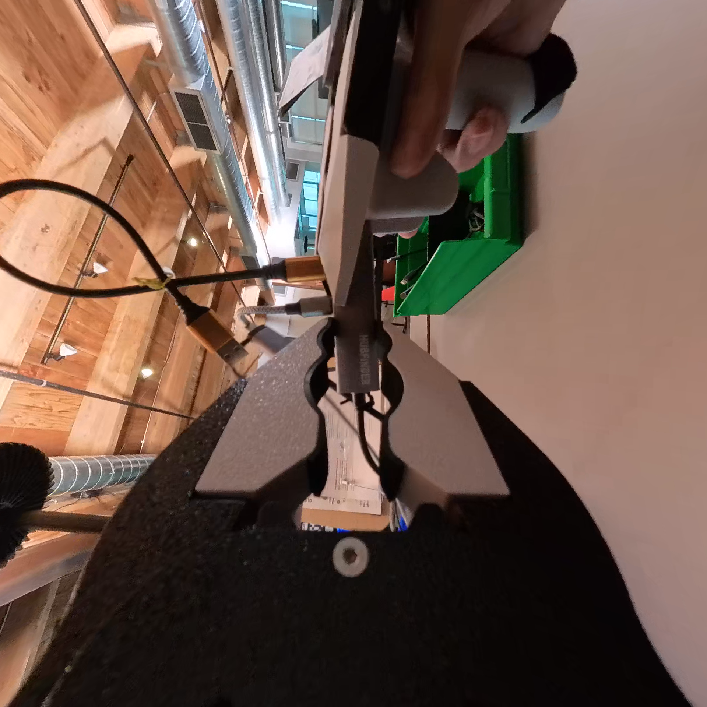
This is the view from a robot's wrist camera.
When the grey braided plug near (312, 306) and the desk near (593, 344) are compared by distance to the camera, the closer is the grey braided plug.
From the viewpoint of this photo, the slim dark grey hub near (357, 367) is 138 mm away.
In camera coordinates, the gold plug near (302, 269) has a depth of 138 mm.
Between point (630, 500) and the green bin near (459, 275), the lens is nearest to point (630, 500).
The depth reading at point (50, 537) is 2180 mm.
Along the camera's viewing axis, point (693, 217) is 186 mm out.
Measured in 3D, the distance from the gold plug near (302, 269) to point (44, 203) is 3403 mm.
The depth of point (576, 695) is 37 mm.
